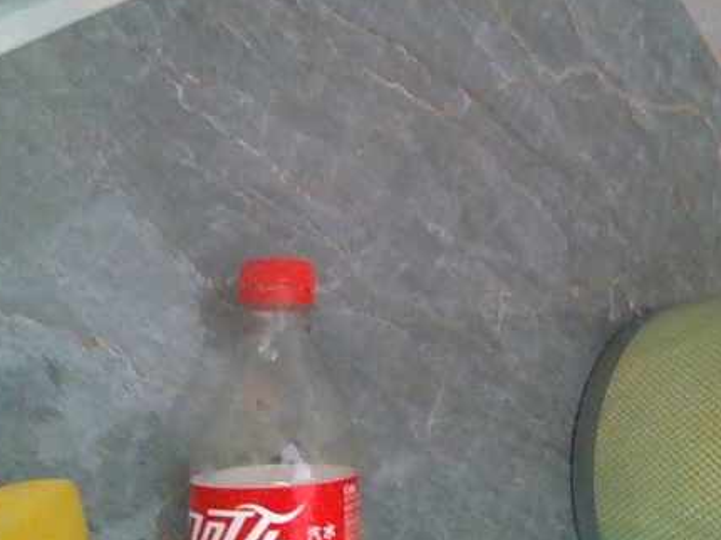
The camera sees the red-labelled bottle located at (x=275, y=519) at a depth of 220 mm.
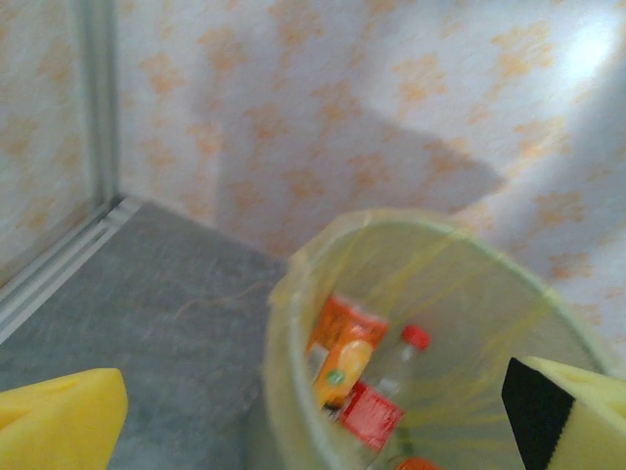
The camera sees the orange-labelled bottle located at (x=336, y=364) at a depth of 345 mm.
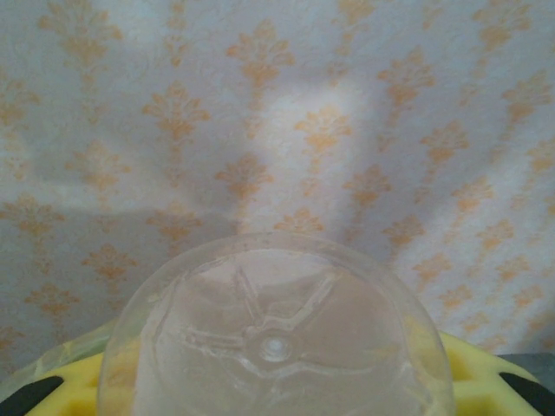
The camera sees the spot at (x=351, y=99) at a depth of 330 mm.
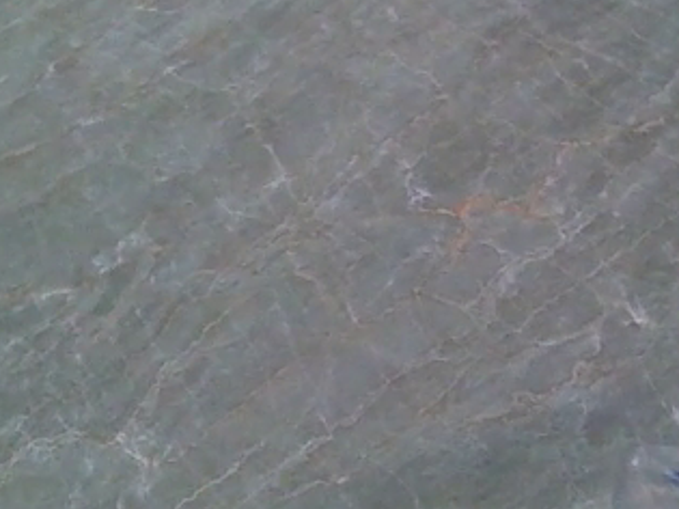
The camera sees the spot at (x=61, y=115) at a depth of 422 mm.
